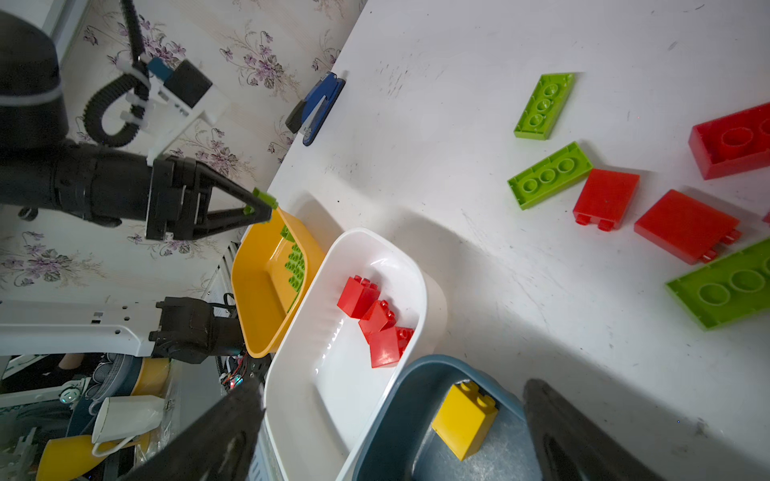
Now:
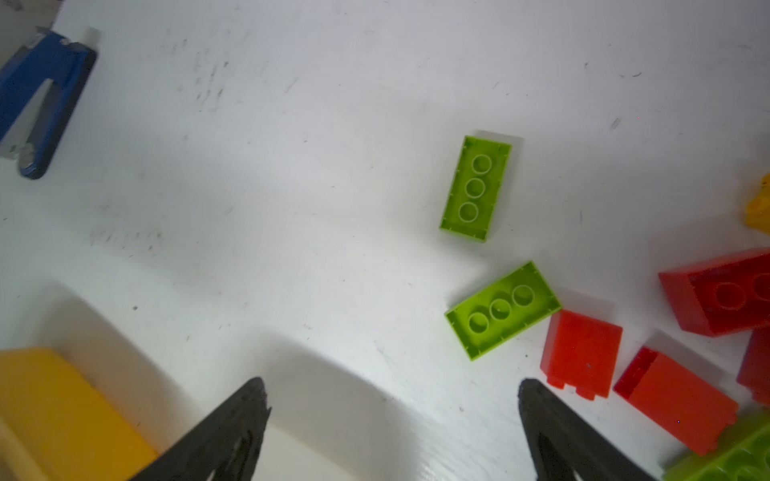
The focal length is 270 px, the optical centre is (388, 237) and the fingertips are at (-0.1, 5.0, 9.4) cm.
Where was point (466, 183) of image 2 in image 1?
[537, 103]
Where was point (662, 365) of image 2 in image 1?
[671, 197]
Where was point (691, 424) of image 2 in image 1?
[691, 237]
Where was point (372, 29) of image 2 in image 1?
[493, 28]
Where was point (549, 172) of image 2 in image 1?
[606, 89]
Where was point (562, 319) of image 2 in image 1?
[591, 175]
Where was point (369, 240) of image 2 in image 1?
[469, 150]
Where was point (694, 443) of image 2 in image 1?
[691, 251]
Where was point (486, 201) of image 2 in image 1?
[550, 112]
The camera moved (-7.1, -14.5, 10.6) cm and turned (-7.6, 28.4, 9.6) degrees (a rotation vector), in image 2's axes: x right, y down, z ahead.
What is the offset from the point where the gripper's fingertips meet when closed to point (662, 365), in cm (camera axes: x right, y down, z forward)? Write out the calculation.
In image 1: (671, 197)
Lens distortion: small
With the camera's turn undone = (671, 197) rotated by (7.6, -28.4, -9.6) degrees = (471, 149)
Shift in y = 149 - 365 = -216 px
Pixels from centre = 149 - 237 = -88 px
Depth = (focal length * move down - pixels from centre * move ahead) / shift = (270 * (-14.5) - (-88) * 10.6) / (-216) = (-3915 - (-932.8)) / (-216) = -2982.2 / (-216) = 13.8 cm
Right of the camera: about 14.1 cm
Down from the camera: about 6.1 cm
From the fingertips = (right, down, depth) - fingertips = (14.1, 6.1, 13.8) - (-0.1, 5.0, 9.4) = (14.2, 1.1, 4.4) cm
Between the fingers? no
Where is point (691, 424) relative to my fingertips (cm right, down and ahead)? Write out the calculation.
In image 1: (691, 237)
Lens distortion: small
With the camera's turn undone = (691, 237) rotated by (7.6, -28.4, -9.6) degrees = (483, 179)
Shift in y = 179 - 424 = -245 px
Pixels from centre = 179 - 237 = -58 px
Depth = (focal length * move down - pixels from centre * move ahead) / shift = (270 * (-14.5) - (-58) * 10.6) / (-245) = (-3915 - (-614.8)) / (-245) = -3300.2 / (-245) = 13.5 cm
Right of the camera: about 15.2 cm
Down from the camera: about 8.8 cm
From the fingertips = (right, down, depth) - fingertips = (15.2, 8.8, 13.5) - (-0.1, 5.0, 9.4) = (15.3, 3.8, 4.1) cm
Between the fingers? no
